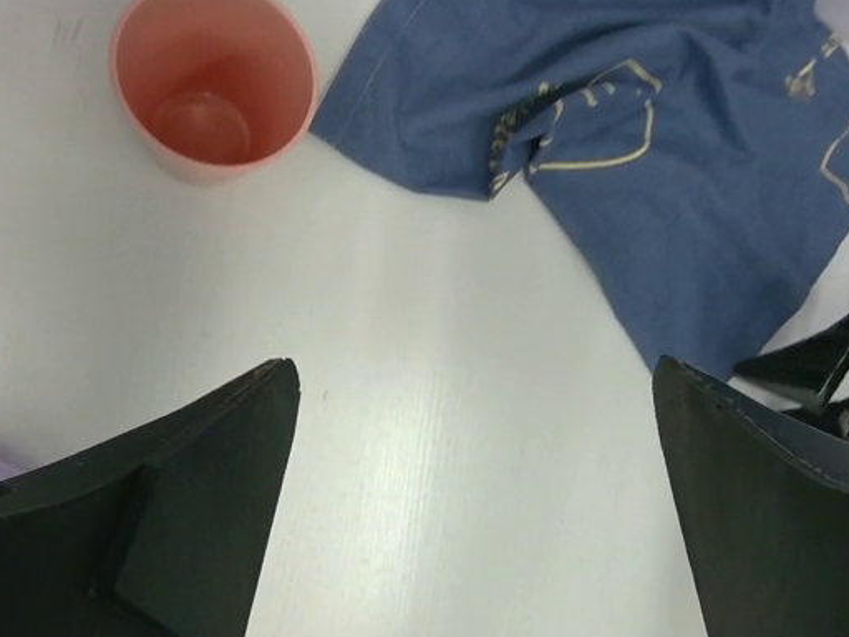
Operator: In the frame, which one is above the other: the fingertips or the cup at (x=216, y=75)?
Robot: the cup at (x=216, y=75)
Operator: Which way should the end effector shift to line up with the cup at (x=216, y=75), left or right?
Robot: left
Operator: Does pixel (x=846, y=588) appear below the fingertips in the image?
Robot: yes
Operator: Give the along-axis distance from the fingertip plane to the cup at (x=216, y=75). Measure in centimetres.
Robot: 25.4 cm
